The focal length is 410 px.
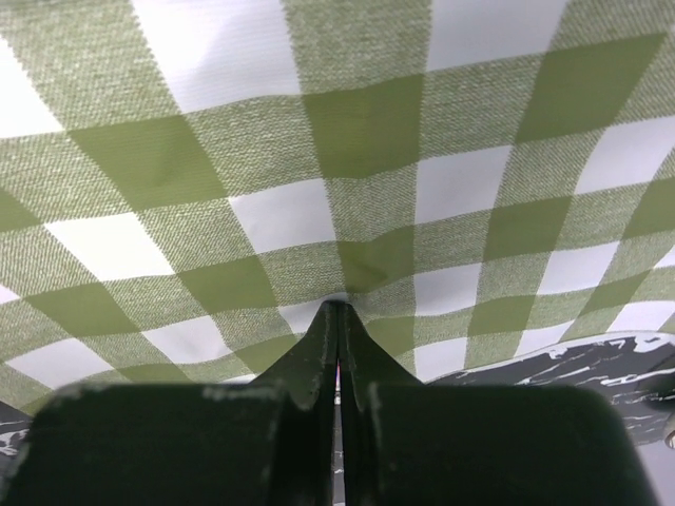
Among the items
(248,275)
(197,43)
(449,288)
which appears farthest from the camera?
(449,288)

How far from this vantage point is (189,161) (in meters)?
0.10

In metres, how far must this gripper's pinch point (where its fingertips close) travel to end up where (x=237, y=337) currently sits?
0.04

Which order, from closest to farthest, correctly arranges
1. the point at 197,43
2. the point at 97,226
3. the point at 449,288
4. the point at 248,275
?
the point at 197,43 < the point at 97,226 < the point at 248,275 < the point at 449,288

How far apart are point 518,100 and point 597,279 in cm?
10.5

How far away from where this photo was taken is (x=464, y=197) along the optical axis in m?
0.12

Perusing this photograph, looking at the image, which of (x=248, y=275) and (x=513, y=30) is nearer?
(x=513, y=30)

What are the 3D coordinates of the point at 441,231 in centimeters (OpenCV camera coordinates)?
(3.1, -0.8, 12.7)

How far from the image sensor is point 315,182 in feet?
0.35

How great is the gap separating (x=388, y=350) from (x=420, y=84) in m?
0.12

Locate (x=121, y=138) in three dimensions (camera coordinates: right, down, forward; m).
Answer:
(-0.048, -0.026, 0.089)

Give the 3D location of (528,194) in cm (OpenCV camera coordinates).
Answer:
(5.5, -1.8, 12.0)

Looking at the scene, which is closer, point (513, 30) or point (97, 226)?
point (513, 30)

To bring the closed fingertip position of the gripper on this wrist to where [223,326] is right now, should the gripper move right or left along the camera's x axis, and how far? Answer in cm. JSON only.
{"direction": "left", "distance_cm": 4.0}

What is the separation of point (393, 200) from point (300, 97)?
0.04 meters

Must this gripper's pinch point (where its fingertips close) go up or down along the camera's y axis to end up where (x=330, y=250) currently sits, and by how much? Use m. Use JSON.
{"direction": "up", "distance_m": 0.022}

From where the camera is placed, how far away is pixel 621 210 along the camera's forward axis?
0.436 feet

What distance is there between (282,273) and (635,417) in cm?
35.3

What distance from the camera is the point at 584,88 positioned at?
9.5cm

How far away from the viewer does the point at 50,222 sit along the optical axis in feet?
0.33

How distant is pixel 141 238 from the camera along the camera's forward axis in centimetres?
11.0

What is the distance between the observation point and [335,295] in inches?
5.75

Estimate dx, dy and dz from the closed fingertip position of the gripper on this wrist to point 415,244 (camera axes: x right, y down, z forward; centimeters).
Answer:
(2.5, -2.4, -1.8)

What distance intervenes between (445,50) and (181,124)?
5.7cm

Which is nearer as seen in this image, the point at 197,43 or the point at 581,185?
the point at 197,43

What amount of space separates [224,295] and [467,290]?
0.291 ft

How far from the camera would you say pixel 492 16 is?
7.9 centimetres
